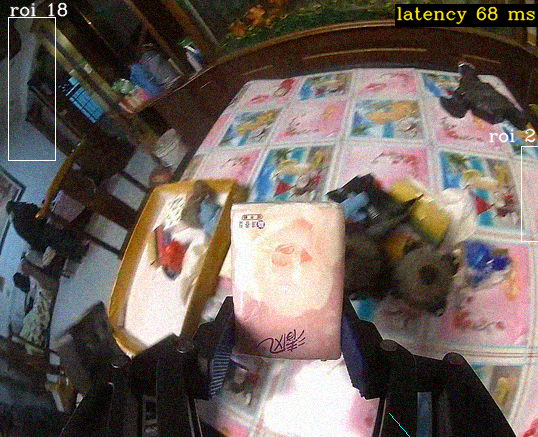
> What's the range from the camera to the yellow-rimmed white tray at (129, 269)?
It's 45.4 cm away.
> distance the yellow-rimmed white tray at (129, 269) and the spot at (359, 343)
approx 51.5 cm
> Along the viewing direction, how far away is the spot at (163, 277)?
About 41.4 cm.
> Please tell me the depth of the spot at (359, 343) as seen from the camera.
Roughly 7.7 cm.
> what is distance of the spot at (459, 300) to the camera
Around 19.9 cm.
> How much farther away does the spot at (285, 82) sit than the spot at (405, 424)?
The gap is 57.8 cm.
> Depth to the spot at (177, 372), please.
Maybe 6.1 cm.
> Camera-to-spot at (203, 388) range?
Close to 6.4 cm.
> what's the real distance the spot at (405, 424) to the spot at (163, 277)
approx 45.2 cm
